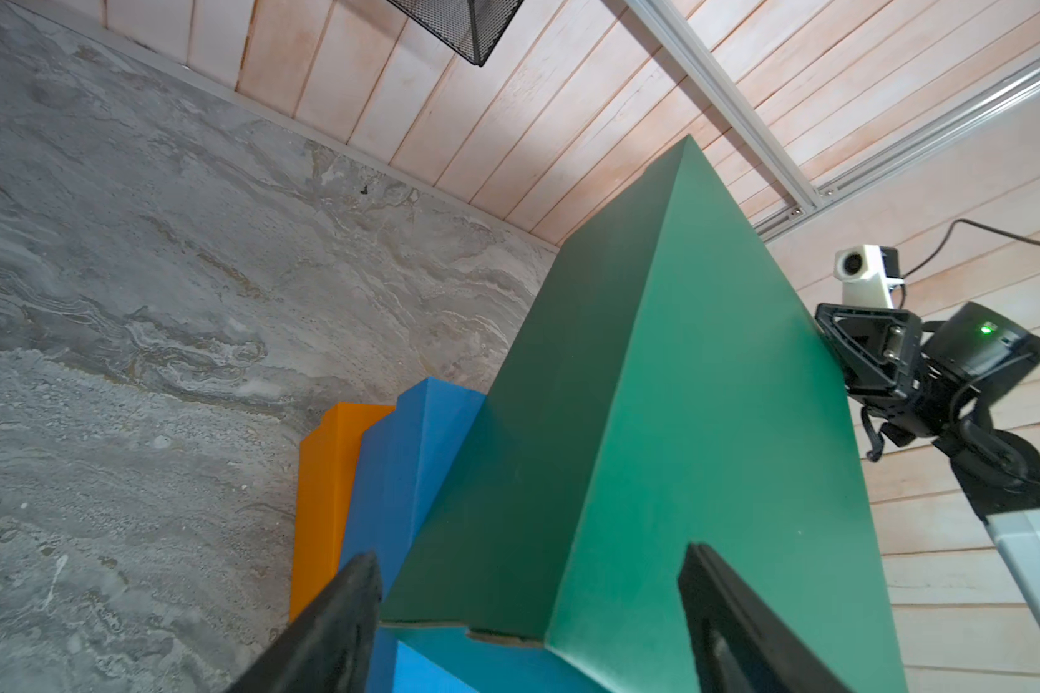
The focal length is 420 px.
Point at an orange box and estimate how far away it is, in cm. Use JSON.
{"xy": [328, 482], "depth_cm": 31.6}
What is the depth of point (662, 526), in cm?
14.2
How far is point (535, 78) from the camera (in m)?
0.572
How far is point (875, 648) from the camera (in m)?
0.207
